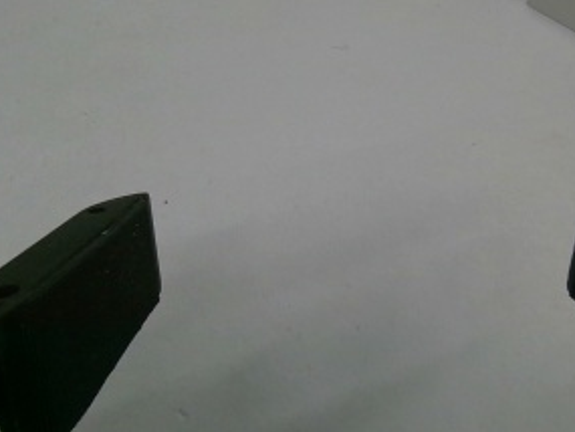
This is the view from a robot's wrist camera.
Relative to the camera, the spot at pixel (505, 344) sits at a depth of 12.6 cm.
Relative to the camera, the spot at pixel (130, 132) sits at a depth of 16.6 cm.
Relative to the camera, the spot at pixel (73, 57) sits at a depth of 18.8 cm.
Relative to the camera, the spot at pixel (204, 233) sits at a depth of 14.3 cm.
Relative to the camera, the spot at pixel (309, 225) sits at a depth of 14.7 cm.
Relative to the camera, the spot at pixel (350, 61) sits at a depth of 20.0 cm.
